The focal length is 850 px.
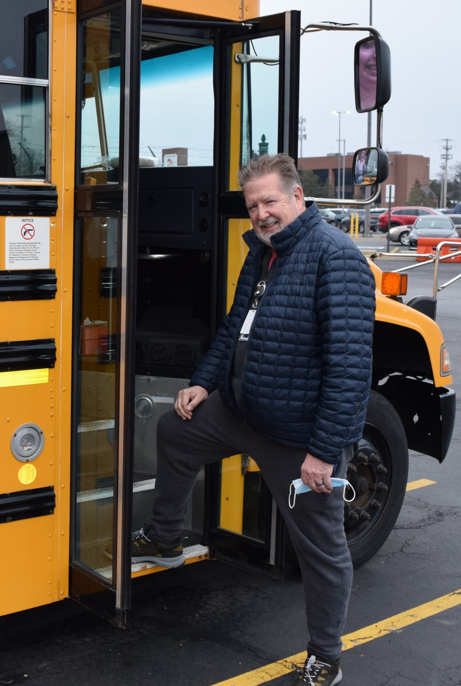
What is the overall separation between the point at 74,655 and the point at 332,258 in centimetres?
177

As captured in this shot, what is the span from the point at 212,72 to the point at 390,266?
17870 mm

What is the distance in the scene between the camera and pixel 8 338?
113 inches

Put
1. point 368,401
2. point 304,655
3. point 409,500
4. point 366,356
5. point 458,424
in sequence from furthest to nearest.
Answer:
point 458,424 > point 409,500 > point 368,401 > point 304,655 > point 366,356

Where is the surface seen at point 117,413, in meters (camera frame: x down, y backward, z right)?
(0.24, -2.94, -0.39)

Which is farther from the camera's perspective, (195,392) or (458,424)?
(458,424)

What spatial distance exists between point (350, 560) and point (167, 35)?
7.10ft

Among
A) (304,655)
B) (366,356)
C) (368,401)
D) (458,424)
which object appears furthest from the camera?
(458,424)

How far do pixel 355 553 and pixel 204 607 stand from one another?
0.79 m

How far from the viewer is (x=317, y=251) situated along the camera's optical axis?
2.81 m

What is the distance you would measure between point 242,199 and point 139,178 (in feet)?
1.71

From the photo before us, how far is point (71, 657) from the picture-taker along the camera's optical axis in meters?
3.19

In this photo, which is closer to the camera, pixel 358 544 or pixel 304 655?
pixel 304 655

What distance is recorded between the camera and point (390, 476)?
161 inches

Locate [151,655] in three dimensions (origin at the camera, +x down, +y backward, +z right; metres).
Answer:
(1.18, -3.23, -0.30)

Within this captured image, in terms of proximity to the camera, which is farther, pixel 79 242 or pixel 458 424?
pixel 458 424

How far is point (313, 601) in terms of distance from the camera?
2.95 meters

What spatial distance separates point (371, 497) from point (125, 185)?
2048 mm

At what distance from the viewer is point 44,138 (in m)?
2.90

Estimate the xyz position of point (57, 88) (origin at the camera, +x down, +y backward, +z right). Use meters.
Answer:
(-0.87, -2.89, -0.59)

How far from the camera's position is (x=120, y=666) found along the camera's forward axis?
10.3ft

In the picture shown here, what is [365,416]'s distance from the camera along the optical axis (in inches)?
141

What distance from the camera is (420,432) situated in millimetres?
4403
